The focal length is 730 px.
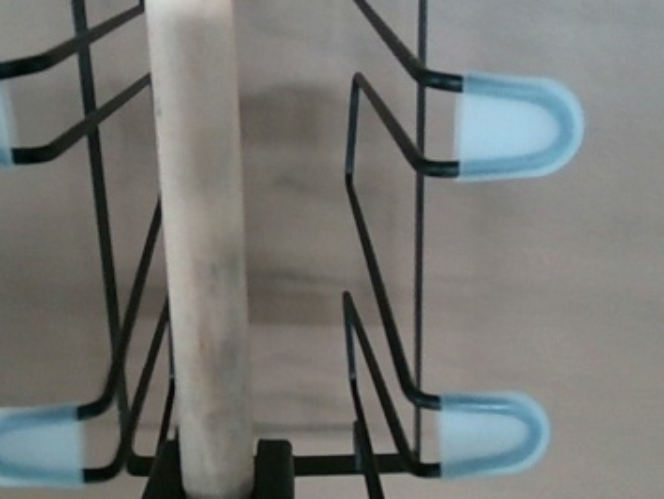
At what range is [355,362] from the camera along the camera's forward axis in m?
0.372

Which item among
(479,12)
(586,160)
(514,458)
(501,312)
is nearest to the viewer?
(514,458)

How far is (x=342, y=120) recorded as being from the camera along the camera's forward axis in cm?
32.7

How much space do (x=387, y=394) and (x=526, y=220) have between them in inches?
4.05

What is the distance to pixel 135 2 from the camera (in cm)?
31.0

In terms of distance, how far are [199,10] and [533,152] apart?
7.2 centimetres

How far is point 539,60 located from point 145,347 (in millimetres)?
223

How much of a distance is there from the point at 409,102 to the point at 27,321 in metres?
0.219

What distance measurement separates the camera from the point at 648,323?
36.4cm

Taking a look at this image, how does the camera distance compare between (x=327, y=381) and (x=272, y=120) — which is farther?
(x=327, y=381)

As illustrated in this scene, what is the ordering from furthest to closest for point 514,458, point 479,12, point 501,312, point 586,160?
point 501,312, point 586,160, point 479,12, point 514,458

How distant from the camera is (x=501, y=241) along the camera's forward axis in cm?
34.8

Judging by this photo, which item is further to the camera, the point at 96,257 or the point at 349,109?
the point at 96,257

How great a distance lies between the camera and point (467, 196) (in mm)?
340

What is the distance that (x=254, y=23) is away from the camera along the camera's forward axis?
313 mm

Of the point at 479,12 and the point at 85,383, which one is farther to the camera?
the point at 85,383

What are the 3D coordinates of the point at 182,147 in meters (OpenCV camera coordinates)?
(-0.025, -0.017, 0.118)

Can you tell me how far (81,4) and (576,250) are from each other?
253 millimetres

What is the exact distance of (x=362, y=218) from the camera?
0.342 m

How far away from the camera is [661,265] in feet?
1.160

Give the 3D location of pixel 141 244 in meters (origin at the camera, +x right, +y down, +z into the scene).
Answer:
(-0.093, -0.002, 0.348)

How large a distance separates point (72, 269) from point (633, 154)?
0.884 ft

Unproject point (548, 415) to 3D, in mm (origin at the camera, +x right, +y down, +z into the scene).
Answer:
(108, 83, 381)
